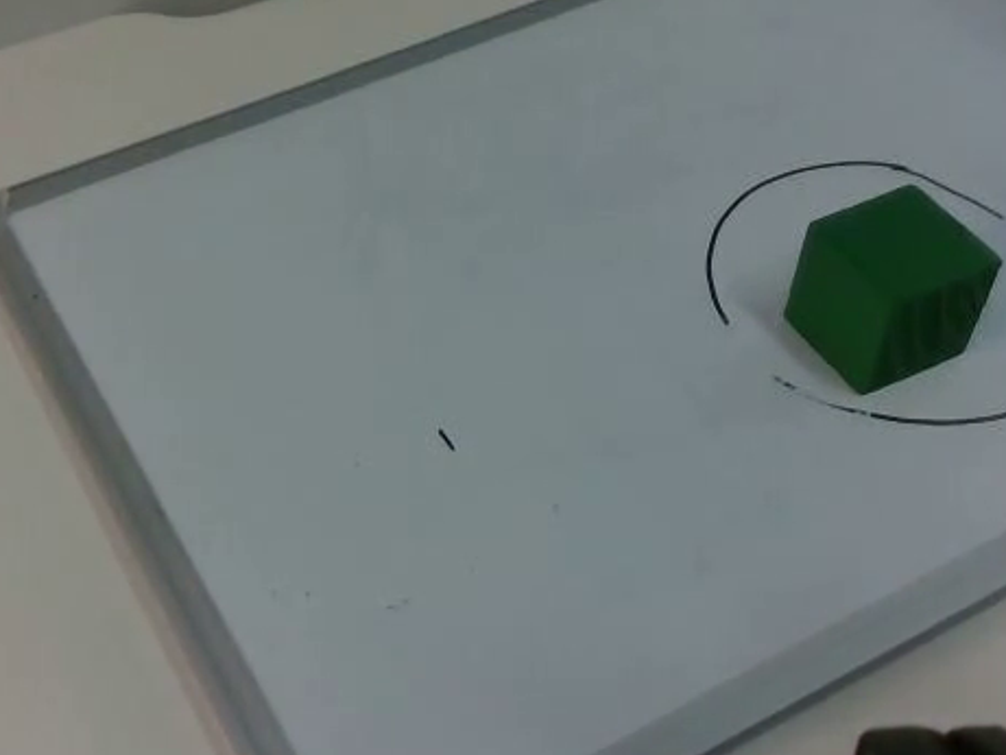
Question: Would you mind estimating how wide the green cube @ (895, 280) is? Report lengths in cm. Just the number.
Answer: 7.5

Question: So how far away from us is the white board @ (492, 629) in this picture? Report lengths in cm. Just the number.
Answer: 45.2

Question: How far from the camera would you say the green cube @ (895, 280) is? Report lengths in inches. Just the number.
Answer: 18.8

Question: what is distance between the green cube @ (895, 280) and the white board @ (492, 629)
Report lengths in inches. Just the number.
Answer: 7.5

